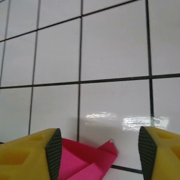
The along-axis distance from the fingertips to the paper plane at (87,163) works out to 58 millimetres.
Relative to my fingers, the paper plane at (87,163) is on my left.
